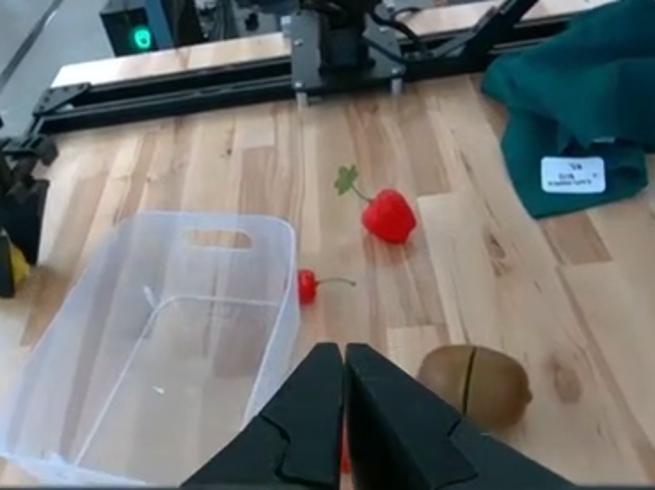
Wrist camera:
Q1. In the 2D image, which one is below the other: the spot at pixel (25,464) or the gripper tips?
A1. The spot at pixel (25,464).

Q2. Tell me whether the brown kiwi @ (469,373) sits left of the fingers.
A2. Nope.

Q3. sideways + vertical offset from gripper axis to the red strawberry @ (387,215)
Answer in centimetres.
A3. 6 centimetres right, 6 centimetres down.

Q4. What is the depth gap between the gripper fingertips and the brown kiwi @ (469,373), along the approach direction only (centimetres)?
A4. 20 centimetres.

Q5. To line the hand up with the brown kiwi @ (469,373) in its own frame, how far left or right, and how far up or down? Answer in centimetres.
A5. 9 centimetres right, 12 centimetres down.

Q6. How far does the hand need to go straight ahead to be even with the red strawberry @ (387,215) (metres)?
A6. 0.36 metres.

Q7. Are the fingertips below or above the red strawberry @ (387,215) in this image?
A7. Below.

